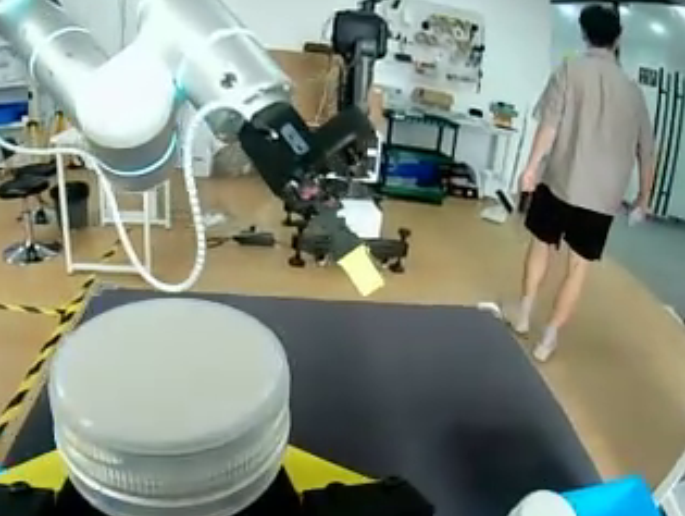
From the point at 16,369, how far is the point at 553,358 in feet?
8.04

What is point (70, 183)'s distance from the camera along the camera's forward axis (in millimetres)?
2508

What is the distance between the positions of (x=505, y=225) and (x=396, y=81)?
1.71m

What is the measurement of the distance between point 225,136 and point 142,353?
15.49 inches

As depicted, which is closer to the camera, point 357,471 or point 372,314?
point 357,471

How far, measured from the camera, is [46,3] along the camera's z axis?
1.611 ft

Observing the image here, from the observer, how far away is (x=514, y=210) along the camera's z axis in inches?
173.54

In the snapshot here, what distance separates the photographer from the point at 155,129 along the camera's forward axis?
419mm

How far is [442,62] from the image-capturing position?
170.49 inches

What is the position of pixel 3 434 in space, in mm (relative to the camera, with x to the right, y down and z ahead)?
(-1047, 578, 1094)

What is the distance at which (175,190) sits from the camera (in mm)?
3525

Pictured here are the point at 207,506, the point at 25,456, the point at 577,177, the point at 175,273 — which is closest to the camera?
the point at 207,506

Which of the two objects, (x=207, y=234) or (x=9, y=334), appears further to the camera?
(x=207, y=234)

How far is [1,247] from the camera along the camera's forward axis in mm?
2181

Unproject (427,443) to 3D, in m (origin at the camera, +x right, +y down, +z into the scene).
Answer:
(0.108, 0.205, 0.494)

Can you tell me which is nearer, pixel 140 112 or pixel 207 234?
pixel 140 112

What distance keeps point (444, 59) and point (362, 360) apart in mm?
4411

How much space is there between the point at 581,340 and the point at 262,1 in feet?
12.17

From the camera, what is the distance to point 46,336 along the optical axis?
1593 millimetres

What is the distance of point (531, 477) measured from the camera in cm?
46.2

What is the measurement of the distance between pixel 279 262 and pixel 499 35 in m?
3.57

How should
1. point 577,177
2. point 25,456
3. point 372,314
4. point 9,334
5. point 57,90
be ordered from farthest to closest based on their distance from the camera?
point 577,177
point 9,334
point 372,314
point 57,90
point 25,456

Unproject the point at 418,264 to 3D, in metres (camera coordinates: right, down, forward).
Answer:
(0.483, 0.037, 2.877)
